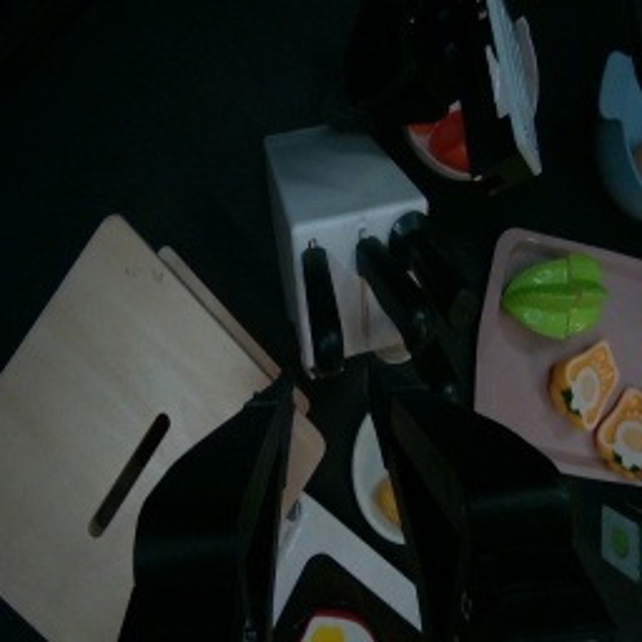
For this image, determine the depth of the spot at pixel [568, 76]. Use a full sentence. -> The spot at pixel [568, 76] is at a depth of 34.2 centimetres.
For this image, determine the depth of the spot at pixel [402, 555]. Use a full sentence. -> The spot at pixel [402, 555] is at a depth of 32.8 centimetres.
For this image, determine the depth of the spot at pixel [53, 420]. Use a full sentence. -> The spot at pixel [53, 420] is at a depth of 19.5 centimetres.
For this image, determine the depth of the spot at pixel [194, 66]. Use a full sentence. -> The spot at pixel [194, 66] is at a depth of 30.8 centimetres.
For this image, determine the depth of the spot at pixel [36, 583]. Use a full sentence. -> The spot at pixel [36, 583] is at a depth of 19.6 centimetres.
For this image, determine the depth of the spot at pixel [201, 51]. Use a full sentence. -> The spot at pixel [201, 51] is at a depth of 30.9 centimetres.
